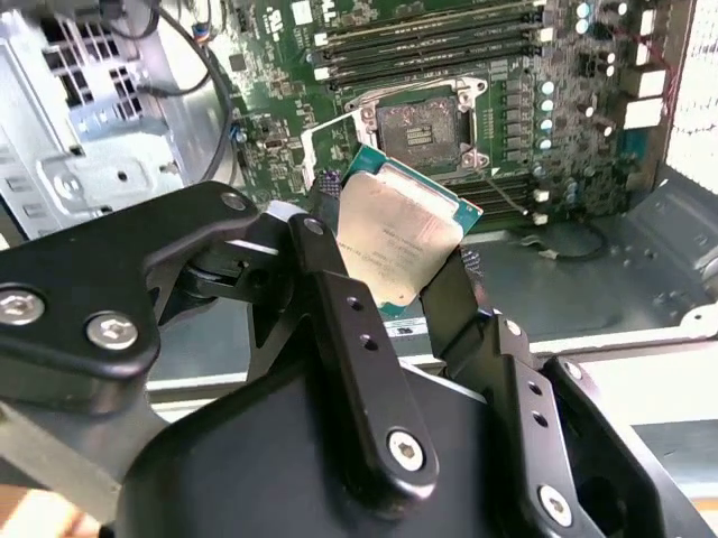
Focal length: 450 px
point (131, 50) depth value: 32.6 cm
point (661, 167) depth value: 30.5 cm
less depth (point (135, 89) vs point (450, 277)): point (450, 277)
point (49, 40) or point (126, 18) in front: point (49, 40)
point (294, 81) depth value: 31.9 cm
